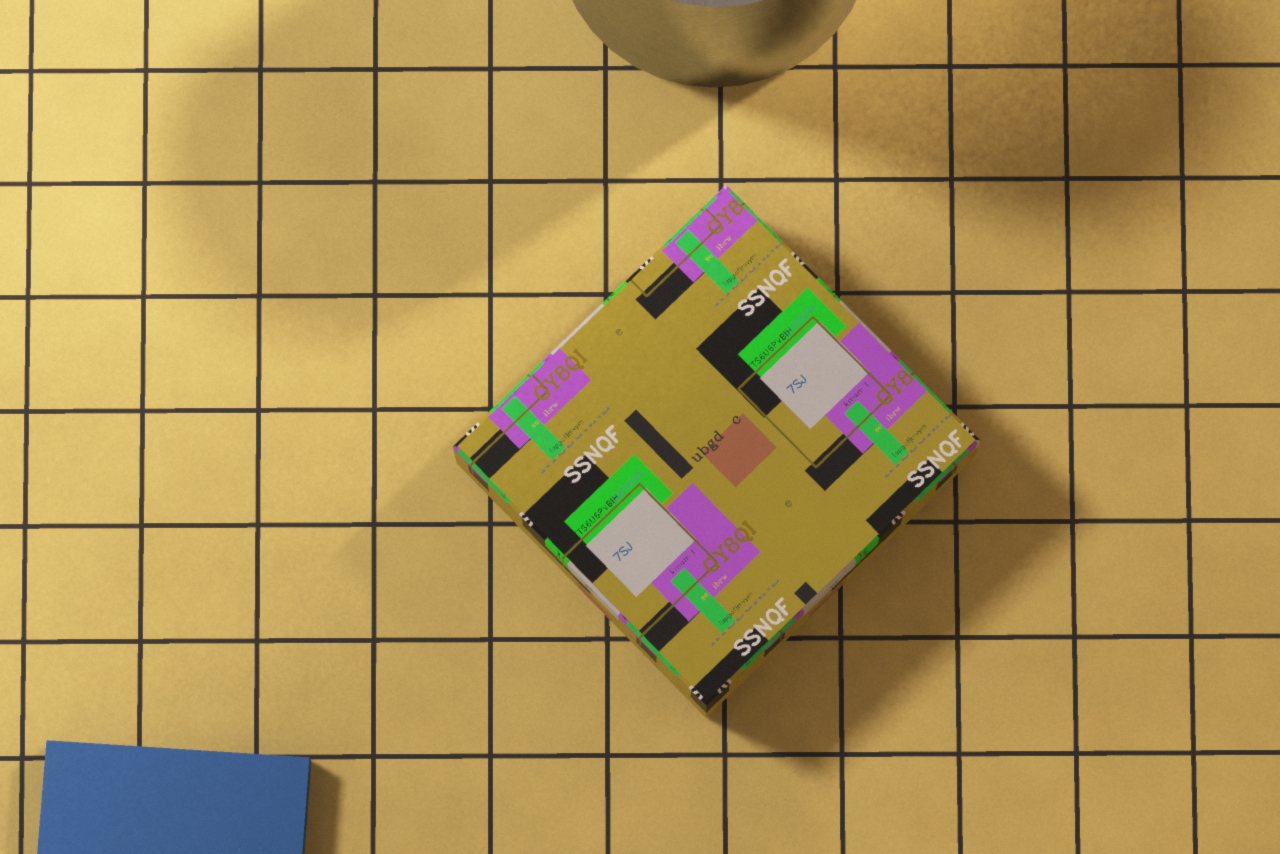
- For the log: distance between the box at (x=716, y=450) and the point at (x=352, y=683)? (in meters)
- 0.10 m
- Distance of the box at (x=716, y=450) from the lens? (in meters)
- 1.26 m
- How far do you reckon the point at (x=51, y=779) is from the point at (x=965, y=603)? (in meters)
- 0.21 m
- Work out how far the point at (x=352, y=683) is from the camera's viewpoint. (in meters)
- 1.28 m
- Between the point at (x=882, y=428) and the point at (x=1237, y=799), how far is it? (in meters)
- 0.12 m
